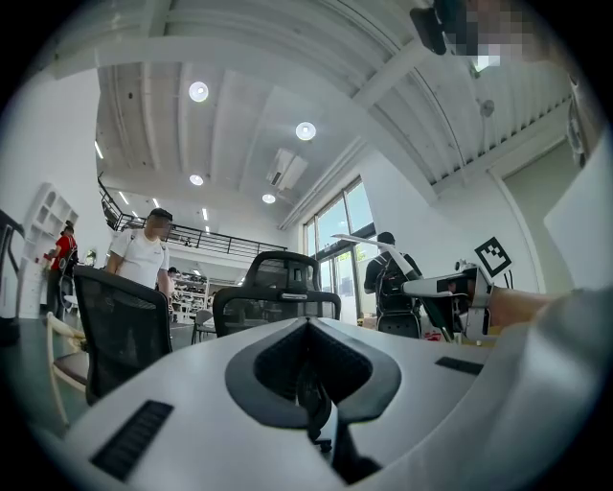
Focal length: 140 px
**How far back is the spot at pixel (203,161) relative to the spot at pixel (268,125), as seen by the camera?
a. 0.87 meters
b. 1.55 meters**
a

**How much is the distance from the spot at pixel (352,194) to the spot at pixel (268,125)?
a. 8.02 meters
b. 5.04 meters
c. 12.78 meters
d. 3.17 meters**
d

**Which is closest to the camera between the spot at pixel (391,178) and the spot at pixel (344,248)?
a. the spot at pixel (344,248)
b. the spot at pixel (391,178)**
b

